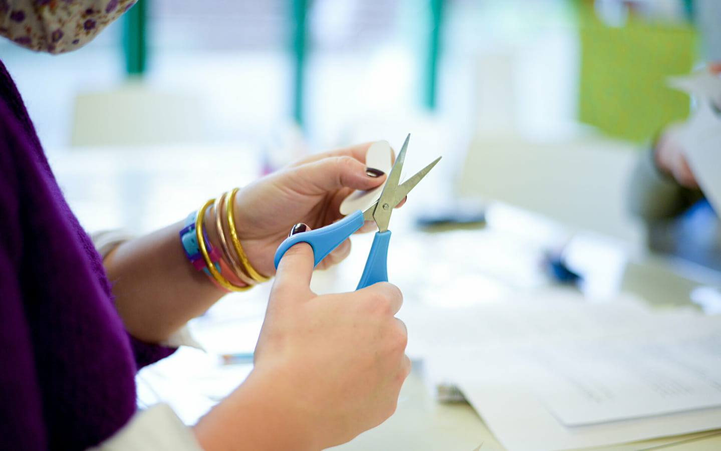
The scissors at x=357, y=219 — real length? Reply in plain English.
I make the scissors at x=357, y=219 about 121 millimeters.
What's the physical length of the gold bangle bracelet at x=237, y=241? Reply in plain English.
Best guess, 65 millimeters.
How far does the camera sit from the gold bangle bracelet at x=237, y=241? Reply in plain English.
About 507 millimeters from the camera.
How far is the scissors at x=357, y=219 from me, looking through this camera? Reply in plain English.
Looks like 435 millimeters.
